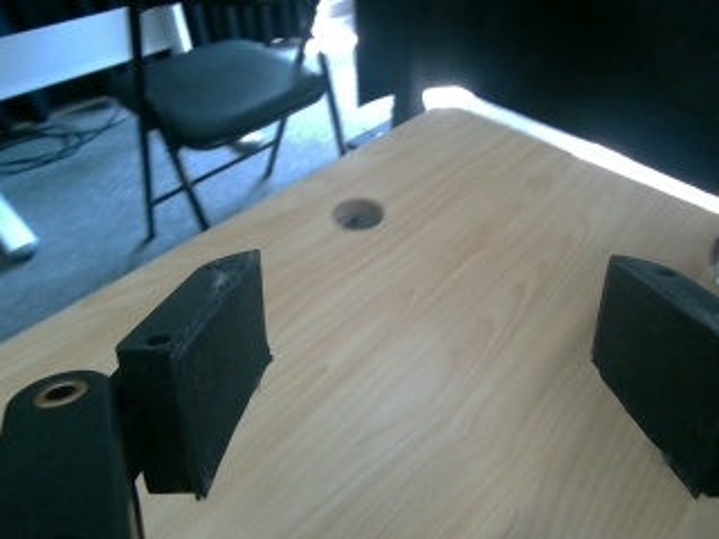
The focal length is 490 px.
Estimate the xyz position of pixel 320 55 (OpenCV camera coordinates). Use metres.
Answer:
(-0.090, -0.500, 1.139)

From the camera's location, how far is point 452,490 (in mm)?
284

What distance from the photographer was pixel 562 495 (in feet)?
0.913

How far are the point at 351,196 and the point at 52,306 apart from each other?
1063 mm

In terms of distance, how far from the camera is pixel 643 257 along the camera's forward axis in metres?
0.416

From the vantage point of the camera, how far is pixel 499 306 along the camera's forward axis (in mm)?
382

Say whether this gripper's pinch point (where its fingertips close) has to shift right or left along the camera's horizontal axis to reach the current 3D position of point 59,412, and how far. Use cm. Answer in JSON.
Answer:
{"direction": "left", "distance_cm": 5.3}

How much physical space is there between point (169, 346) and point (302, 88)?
1089 mm

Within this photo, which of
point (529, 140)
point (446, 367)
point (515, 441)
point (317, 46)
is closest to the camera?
point (515, 441)

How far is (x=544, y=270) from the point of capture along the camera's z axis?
1.341 feet

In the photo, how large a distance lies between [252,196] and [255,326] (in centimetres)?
146.7

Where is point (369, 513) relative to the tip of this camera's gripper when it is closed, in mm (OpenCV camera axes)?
(-10, 132, 164)

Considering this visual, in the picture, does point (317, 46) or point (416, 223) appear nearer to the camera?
point (416, 223)

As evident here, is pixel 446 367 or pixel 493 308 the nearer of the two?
pixel 446 367

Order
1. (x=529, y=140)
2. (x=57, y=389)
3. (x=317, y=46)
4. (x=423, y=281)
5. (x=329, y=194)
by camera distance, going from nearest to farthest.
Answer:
(x=57, y=389)
(x=423, y=281)
(x=329, y=194)
(x=529, y=140)
(x=317, y=46)

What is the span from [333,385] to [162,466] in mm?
270

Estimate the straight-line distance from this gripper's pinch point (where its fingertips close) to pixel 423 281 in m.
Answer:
0.295

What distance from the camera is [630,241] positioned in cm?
43.1

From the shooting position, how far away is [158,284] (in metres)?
0.413

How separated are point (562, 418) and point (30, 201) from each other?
1699 millimetres

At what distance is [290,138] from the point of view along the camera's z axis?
68.87 inches

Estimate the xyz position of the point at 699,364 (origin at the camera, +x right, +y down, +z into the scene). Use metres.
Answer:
(0.052, 0.015, 0.071)

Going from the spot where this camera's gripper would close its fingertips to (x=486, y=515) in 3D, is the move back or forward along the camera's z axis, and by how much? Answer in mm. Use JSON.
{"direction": "forward", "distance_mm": 160}

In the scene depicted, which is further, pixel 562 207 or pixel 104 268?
pixel 104 268

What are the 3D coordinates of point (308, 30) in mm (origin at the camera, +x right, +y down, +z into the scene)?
(-115, -554, 1133)

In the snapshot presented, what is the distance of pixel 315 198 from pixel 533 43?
114.9 cm

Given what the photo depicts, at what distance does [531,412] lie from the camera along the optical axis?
31.7 centimetres
